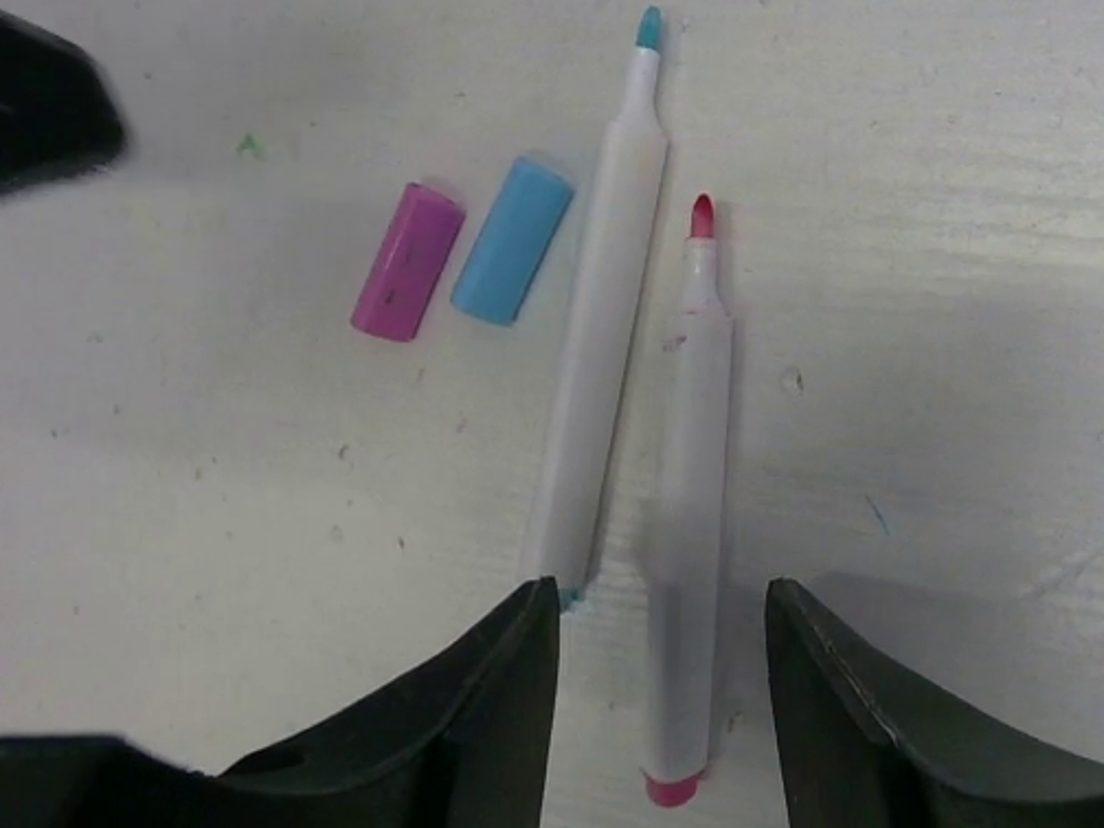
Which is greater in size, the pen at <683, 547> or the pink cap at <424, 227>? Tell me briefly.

The pen, I'd say.

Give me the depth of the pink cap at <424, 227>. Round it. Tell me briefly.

Maybe 17 centimeters.

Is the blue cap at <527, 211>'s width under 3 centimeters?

Yes

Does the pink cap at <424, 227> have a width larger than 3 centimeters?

No

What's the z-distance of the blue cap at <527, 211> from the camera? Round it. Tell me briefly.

16 centimeters.

